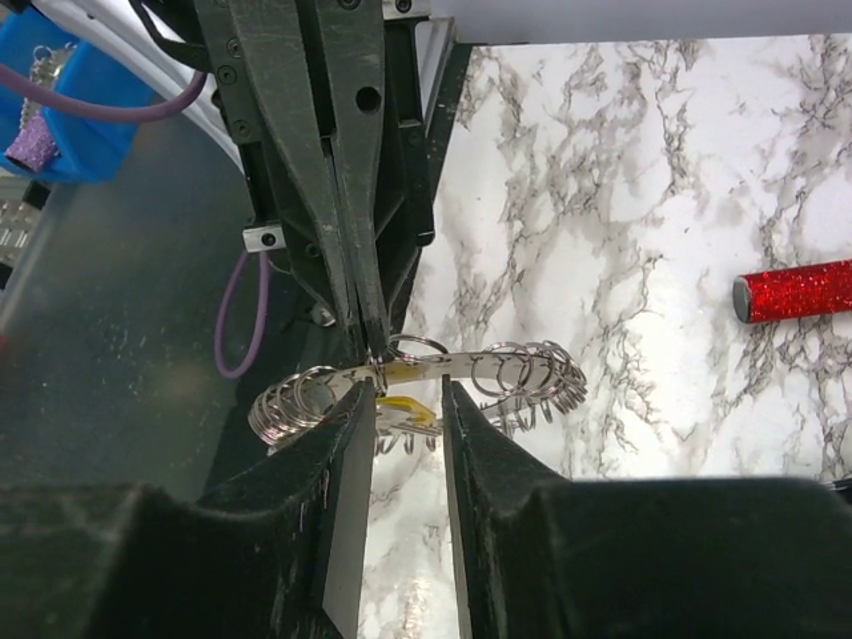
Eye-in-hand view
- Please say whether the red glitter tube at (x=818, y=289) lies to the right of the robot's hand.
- yep
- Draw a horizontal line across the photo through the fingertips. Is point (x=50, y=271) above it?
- yep
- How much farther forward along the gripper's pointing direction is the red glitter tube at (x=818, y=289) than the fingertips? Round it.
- 7 inches
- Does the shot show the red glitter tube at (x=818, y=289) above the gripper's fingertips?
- yep
